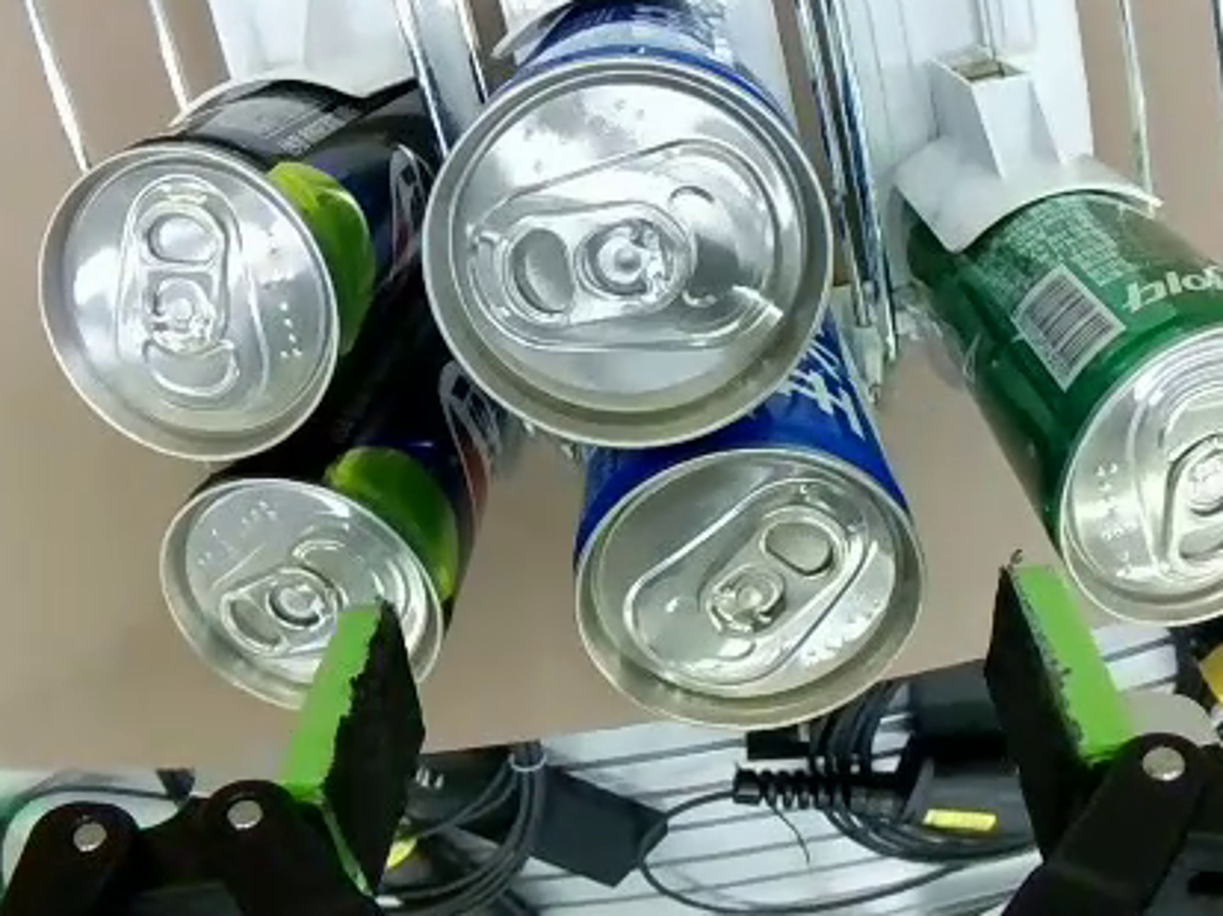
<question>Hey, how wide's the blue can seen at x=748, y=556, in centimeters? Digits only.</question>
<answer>5.0</answer>
